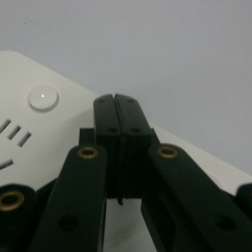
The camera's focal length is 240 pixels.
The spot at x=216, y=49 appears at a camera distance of eighteen centimetres.
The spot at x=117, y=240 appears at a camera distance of nine centimetres.
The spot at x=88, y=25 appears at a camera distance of eighteen centimetres.
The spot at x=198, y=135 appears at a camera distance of fifteen centimetres.
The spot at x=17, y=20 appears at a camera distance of eighteen centimetres.
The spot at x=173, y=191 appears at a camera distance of six centimetres.
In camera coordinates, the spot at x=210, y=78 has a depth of seventeen centimetres.
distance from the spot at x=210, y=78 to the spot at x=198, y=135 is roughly five centimetres
